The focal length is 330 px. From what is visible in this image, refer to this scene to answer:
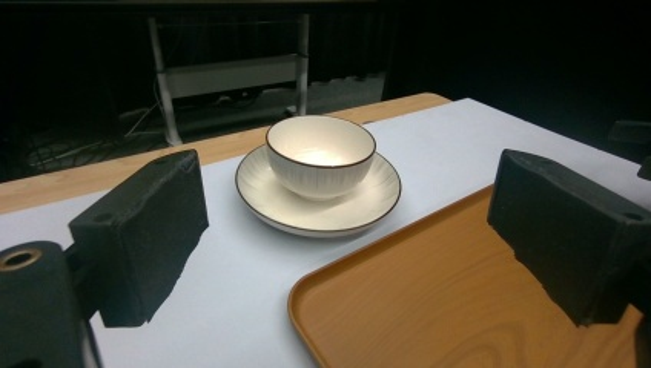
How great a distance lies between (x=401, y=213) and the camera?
373mm

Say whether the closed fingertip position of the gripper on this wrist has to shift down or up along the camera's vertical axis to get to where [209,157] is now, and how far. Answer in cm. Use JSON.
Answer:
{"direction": "up", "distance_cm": 3.4}

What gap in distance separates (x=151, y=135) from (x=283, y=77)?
0.795m

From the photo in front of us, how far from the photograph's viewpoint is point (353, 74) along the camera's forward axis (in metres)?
2.749

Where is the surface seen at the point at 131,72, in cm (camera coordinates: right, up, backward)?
(-100.9, 57.9, -171.8)

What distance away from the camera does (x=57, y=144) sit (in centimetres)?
159.3

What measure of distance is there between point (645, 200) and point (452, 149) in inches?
9.77

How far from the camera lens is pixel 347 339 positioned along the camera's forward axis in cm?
24.6

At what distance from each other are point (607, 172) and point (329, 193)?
440 millimetres

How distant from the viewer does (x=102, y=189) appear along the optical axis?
1.291 feet

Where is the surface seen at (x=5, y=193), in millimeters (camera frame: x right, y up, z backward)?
(-374, -11, -387)

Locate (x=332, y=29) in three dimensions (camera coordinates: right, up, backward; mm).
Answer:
(49, 1135, -2439)

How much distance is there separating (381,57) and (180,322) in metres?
2.867

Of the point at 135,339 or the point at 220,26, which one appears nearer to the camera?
the point at 135,339

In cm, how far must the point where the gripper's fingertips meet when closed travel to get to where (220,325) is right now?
20.0

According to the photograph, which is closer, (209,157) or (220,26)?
(209,157)

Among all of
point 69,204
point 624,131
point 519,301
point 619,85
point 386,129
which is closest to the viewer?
point 519,301

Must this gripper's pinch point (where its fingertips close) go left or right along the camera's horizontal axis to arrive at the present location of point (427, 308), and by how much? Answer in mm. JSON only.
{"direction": "right", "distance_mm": 79}

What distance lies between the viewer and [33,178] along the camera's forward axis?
1.351 ft

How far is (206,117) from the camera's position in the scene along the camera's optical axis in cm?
202.1

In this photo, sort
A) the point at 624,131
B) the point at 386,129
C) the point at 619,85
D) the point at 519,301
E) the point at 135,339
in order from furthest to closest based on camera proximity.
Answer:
the point at 619,85
the point at 386,129
the point at 624,131
the point at 519,301
the point at 135,339

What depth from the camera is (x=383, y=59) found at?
2.818 meters

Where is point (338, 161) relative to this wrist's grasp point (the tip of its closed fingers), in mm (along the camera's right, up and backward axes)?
(11, 23, -298)

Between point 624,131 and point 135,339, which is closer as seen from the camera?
point 135,339

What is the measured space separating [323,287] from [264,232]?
0.291 feet

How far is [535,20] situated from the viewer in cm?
86.0

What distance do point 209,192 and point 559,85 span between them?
0.882 m
